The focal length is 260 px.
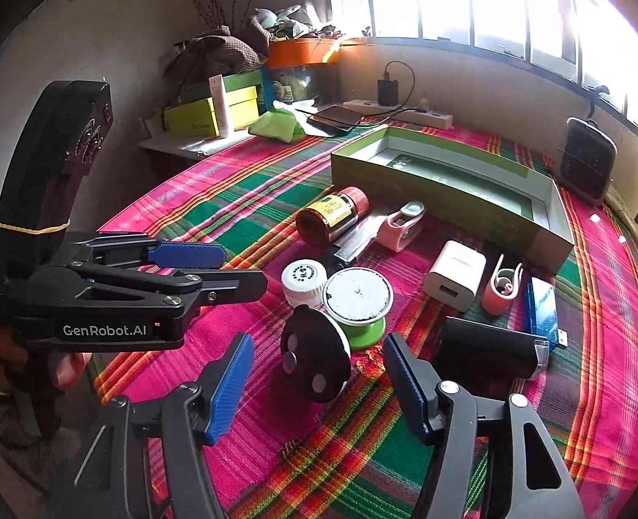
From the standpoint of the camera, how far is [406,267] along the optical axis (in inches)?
6.79

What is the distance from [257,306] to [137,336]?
91 mm

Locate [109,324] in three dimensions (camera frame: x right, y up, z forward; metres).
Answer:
(-0.071, -0.021, 0.063)

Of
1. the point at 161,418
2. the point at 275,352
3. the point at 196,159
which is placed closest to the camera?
the point at 161,418

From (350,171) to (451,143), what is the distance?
0.161 metres

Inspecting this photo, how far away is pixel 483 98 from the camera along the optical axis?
42.4 centimetres

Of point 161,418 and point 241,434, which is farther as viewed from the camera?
point 241,434

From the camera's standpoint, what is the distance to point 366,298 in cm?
11.9

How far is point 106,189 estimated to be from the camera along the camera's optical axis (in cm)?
77.9

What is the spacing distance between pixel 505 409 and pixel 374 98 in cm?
77.0

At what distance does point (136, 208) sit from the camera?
29.8 centimetres

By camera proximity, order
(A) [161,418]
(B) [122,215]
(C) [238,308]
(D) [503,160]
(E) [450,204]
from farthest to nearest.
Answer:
(B) [122,215] → (D) [503,160] → (E) [450,204] → (C) [238,308] → (A) [161,418]

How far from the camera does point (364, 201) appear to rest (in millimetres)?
199

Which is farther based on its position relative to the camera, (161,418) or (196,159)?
(196,159)

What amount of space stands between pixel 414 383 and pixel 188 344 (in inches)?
5.18

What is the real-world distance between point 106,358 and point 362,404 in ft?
0.583

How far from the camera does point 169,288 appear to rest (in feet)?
0.303

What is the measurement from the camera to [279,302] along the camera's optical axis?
159 millimetres

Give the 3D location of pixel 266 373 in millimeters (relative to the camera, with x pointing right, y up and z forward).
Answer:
(-28, -60, 125)

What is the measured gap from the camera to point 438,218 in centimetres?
20.7

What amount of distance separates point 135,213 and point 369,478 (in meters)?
0.379

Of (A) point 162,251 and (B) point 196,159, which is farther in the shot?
(B) point 196,159

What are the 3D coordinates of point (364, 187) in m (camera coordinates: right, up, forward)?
(0.044, 0.070, 0.238)
